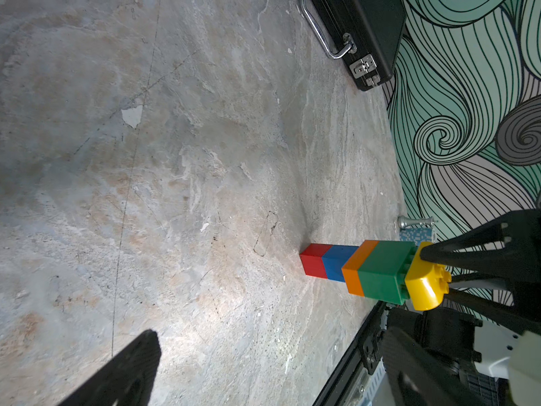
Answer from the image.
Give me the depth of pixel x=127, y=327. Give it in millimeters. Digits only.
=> 187
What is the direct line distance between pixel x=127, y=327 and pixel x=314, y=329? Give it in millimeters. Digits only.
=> 250
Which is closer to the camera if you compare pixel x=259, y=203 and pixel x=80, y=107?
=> pixel x=80, y=107
